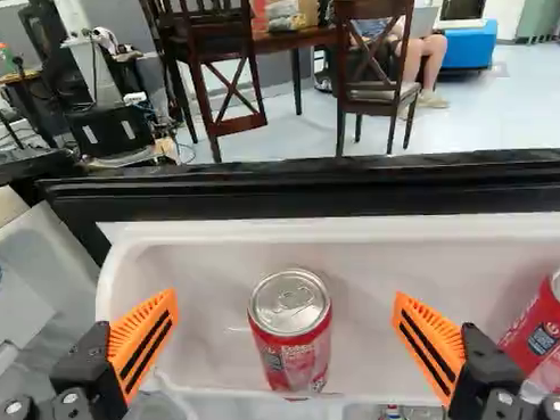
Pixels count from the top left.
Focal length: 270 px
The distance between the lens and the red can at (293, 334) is 15cm.
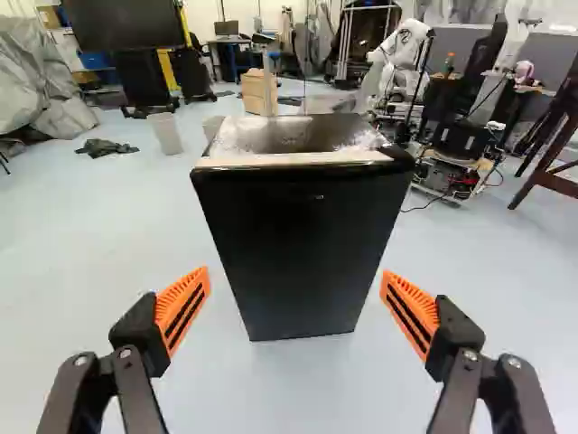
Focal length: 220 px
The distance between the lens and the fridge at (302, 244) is 57cm.
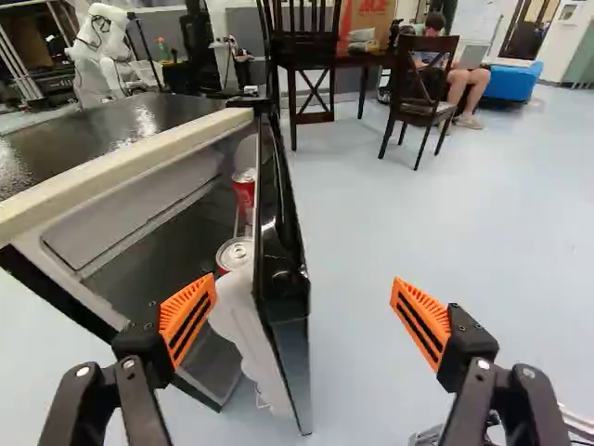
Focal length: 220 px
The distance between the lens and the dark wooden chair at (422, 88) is 160cm.
